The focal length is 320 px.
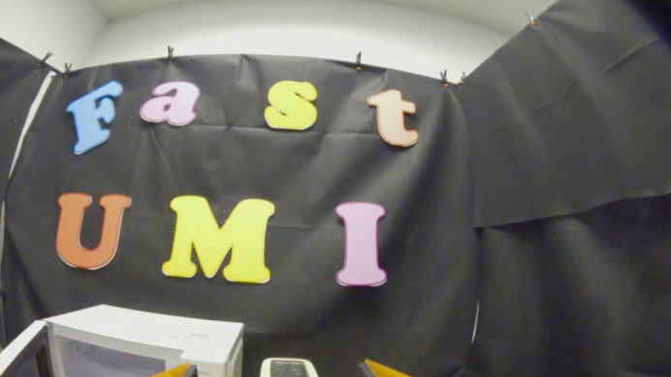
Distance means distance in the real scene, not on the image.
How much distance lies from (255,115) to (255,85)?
0.163 meters

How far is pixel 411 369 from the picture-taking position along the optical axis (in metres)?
0.874

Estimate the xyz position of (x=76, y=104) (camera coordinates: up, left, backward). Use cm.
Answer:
(47.0, 100.1, -89.8)

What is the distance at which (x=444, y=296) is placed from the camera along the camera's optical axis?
965 mm

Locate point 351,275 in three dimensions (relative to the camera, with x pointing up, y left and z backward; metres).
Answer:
(-0.309, -0.059, -0.948)

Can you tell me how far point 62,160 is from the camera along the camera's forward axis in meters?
0.815

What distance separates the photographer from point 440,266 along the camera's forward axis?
1.003 m

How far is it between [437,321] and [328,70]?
1.154 meters

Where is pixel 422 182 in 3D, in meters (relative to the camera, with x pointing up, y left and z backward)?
(0.033, -0.313, -1.083)

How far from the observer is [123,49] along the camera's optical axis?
1181mm

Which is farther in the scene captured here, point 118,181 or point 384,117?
point 384,117

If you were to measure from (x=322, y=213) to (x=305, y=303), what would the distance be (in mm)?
334

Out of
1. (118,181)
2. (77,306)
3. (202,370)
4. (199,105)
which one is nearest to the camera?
(202,370)

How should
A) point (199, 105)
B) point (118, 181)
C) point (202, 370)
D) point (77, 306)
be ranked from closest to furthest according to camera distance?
point (202, 370) < point (77, 306) < point (118, 181) < point (199, 105)

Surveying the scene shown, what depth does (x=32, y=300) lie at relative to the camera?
0.595m

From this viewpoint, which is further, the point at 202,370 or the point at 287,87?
the point at 287,87

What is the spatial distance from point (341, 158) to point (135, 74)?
94.8 centimetres

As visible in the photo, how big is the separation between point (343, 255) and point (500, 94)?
0.900 meters

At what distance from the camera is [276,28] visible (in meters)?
1.399

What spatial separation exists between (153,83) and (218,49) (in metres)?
0.371

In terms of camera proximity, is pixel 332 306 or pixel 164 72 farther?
pixel 164 72

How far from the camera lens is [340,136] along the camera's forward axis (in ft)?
3.628

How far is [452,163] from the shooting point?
1.131 m
